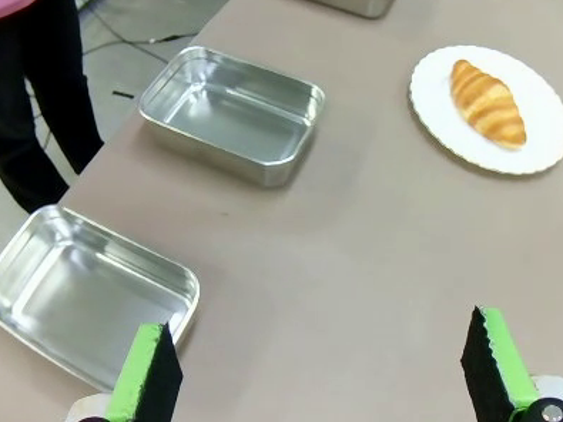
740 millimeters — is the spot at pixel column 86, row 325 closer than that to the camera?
Yes
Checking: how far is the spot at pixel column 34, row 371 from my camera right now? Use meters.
Looks like 0.43 meters.
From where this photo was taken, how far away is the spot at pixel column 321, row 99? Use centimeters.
The spot at pixel column 321, row 99 sits about 55 centimeters away.
